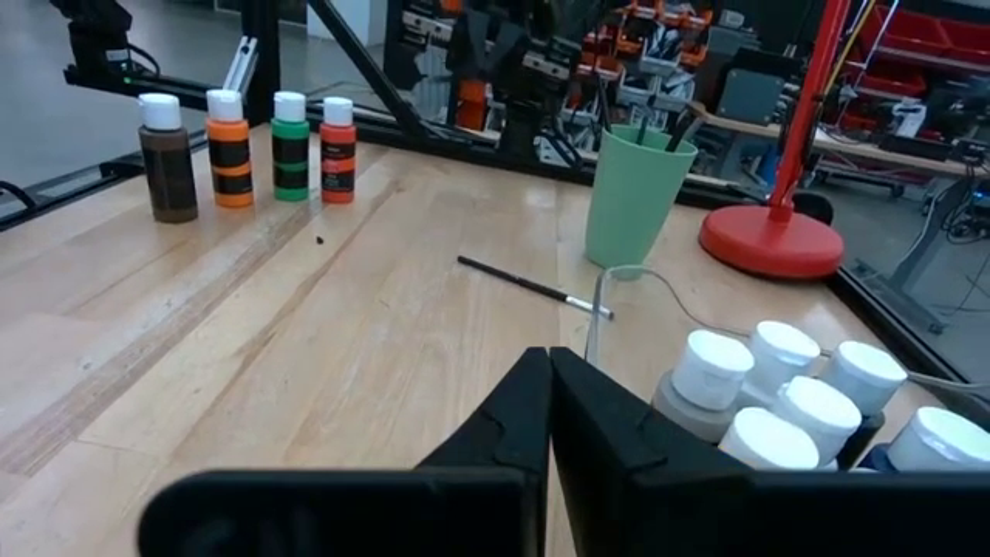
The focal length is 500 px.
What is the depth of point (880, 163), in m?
2.033
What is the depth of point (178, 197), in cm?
41.6
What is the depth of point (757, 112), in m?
2.009
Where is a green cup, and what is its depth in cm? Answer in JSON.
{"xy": [641, 172], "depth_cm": 43.3}
